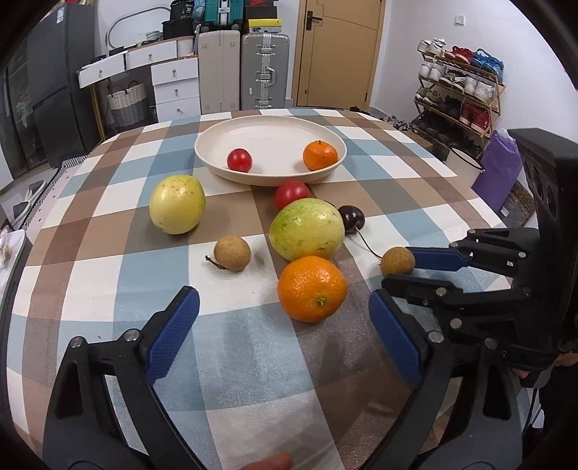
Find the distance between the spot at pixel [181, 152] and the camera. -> 33.8 centimetres
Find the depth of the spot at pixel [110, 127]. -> 153.8 centimetres
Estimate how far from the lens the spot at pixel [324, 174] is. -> 27.1 centimetres
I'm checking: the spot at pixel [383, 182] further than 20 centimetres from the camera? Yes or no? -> Yes
